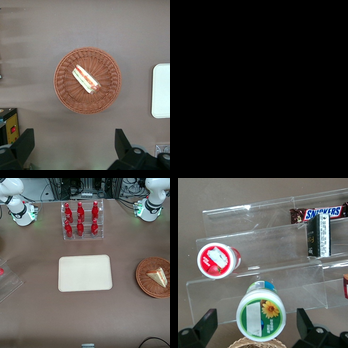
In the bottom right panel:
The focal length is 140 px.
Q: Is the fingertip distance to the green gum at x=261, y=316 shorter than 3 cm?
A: yes
